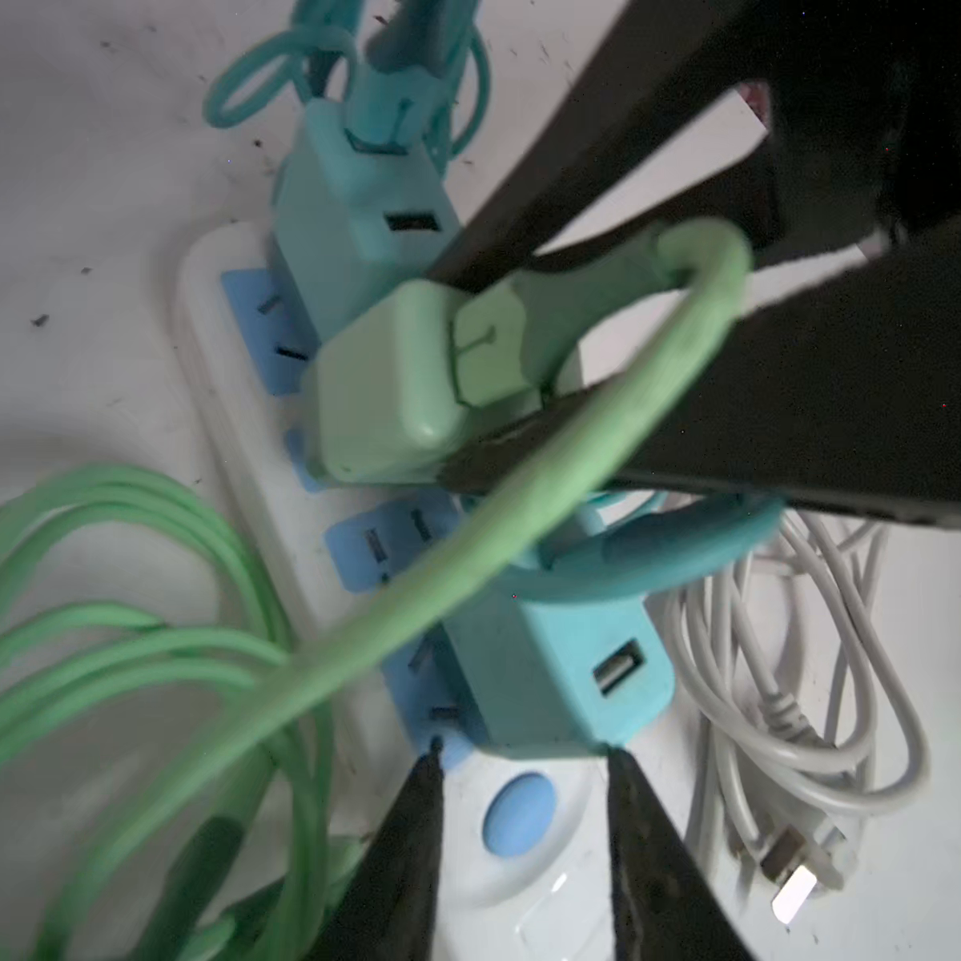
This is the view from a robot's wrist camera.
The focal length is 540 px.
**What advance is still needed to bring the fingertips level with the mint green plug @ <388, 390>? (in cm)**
2.5 cm

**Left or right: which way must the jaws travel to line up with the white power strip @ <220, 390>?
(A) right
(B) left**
B

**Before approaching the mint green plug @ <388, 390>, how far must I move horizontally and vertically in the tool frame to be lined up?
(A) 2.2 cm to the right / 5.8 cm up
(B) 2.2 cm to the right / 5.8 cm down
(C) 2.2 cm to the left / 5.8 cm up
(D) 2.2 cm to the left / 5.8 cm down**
C

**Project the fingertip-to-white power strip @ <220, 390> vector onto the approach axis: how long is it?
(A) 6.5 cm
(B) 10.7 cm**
A

